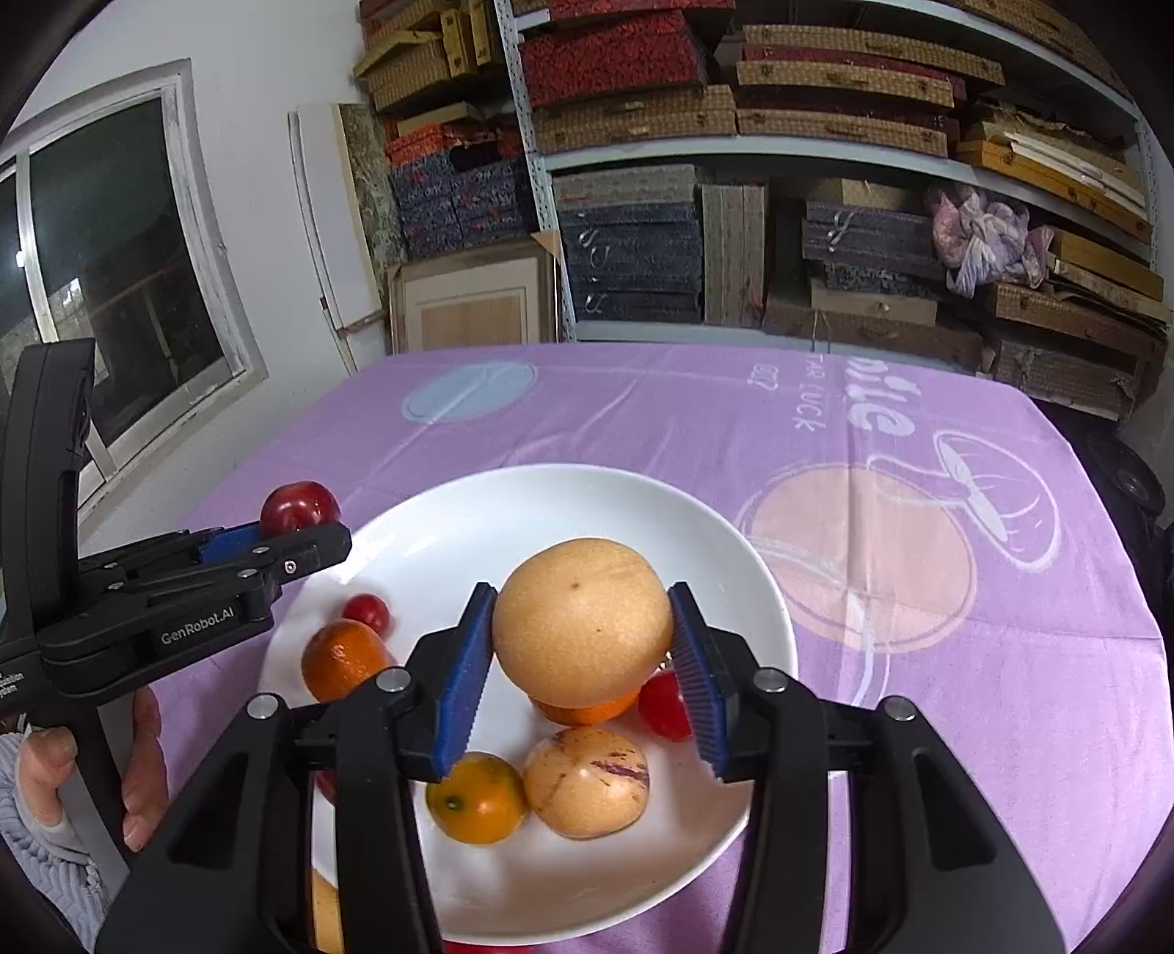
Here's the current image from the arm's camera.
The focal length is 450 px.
Set the gripper width for the speckled yellow fruit at pixel (580,617): how wide is it? Tell me briefly. I'd estimate 4.5 centimeters.
what's the real distance the speckled yellow fruit at pixel (580,617) to the small orange at pixel (478,806)
Tell me briefly. approx 8.7 centimeters
